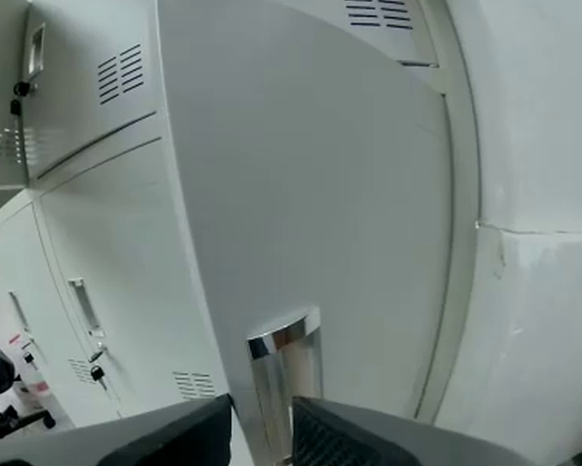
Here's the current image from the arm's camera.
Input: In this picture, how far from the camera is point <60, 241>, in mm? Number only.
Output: 270
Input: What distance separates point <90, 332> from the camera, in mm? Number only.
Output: 291
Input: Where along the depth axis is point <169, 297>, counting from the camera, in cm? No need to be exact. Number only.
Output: 27
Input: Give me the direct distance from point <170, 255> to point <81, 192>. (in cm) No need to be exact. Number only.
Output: 17
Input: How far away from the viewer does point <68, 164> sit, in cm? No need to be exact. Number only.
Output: 25
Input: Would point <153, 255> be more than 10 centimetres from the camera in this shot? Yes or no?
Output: Yes
